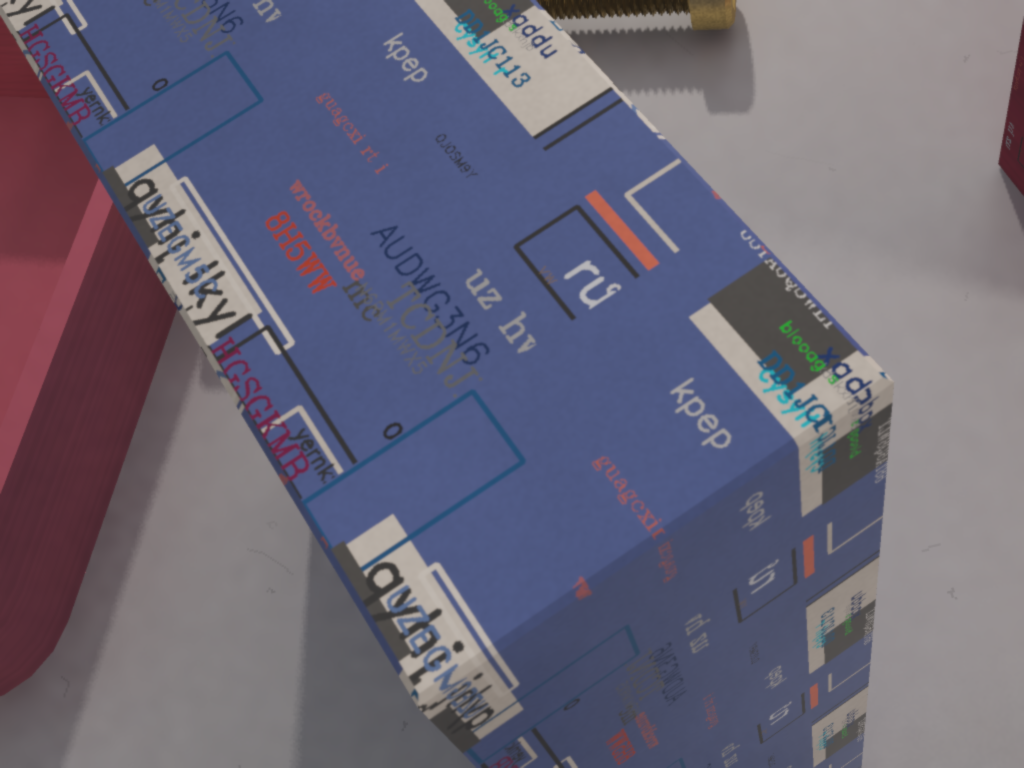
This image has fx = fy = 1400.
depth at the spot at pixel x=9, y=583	352 millimetres
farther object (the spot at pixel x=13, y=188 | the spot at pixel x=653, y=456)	The spot at pixel x=13, y=188
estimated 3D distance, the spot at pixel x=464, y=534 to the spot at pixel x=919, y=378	248 millimetres
